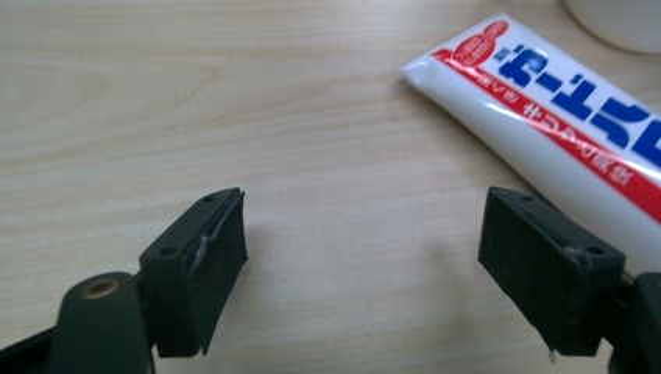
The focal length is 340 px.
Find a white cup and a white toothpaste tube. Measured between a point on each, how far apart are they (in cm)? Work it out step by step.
White cup: at (622, 21), depth: about 14.8 cm
White toothpaste tube: at (565, 127), depth: about 10.7 cm
Offset in the image plane: about 7.6 cm
Depth offset = 14.8 - 10.7 = 4.1 cm
Total distance = sqrt(offset in the image plane^2 + depth offset^2) = sqrt(7.6^2 + 4.1^2) = 8.6 cm
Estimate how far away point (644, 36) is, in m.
0.149
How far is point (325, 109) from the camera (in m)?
0.135
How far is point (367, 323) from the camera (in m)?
0.107
